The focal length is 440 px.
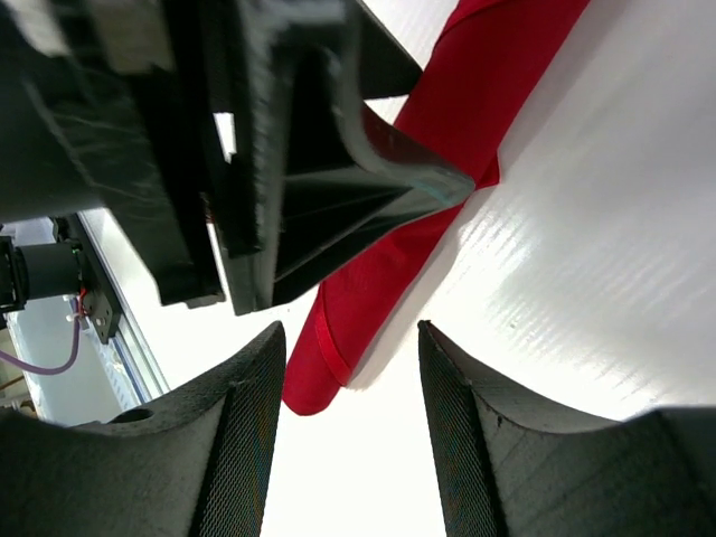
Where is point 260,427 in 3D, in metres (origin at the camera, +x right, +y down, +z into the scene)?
(-0.024, 0.039, 0.107)

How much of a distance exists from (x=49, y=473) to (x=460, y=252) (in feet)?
0.56

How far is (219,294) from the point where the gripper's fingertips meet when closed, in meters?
0.05

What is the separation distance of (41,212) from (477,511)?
0.10 m

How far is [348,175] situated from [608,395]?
129 millimetres

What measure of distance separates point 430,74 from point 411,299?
0.10 metres

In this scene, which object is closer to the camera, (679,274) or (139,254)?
(139,254)

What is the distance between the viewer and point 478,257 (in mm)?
187

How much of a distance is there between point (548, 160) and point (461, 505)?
0.12m

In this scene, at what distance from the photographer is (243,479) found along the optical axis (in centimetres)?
9.3

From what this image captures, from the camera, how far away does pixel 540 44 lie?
0.15m

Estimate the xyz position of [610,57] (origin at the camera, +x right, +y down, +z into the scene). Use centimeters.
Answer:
(8.5, -7.1, 14.4)

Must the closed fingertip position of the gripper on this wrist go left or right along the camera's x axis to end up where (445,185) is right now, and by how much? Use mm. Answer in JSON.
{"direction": "right", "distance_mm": 29}

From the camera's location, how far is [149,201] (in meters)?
0.08

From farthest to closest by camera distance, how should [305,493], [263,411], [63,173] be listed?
1. [305,493]
2. [263,411]
3. [63,173]

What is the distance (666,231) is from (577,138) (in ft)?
0.14

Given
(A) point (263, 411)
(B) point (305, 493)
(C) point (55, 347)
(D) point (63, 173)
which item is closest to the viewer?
(D) point (63, 173)

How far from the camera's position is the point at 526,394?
87 mm

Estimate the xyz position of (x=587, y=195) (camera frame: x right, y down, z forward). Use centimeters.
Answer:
(8.3, -2.7, 15.5)

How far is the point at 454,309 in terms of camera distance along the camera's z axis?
19.8cm

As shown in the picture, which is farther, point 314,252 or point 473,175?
point 473,175

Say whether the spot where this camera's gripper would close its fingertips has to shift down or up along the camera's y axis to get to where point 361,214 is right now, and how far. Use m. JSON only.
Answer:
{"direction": "up", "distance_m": 0.036}

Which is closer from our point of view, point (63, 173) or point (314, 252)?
point (63, 173)

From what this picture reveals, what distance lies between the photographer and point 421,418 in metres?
0.22

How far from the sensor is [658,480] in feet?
0.12

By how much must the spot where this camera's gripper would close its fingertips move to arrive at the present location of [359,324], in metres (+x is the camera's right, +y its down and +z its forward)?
(0.004, 0.005, 0.059)

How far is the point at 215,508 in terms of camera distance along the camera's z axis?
7.5 cm
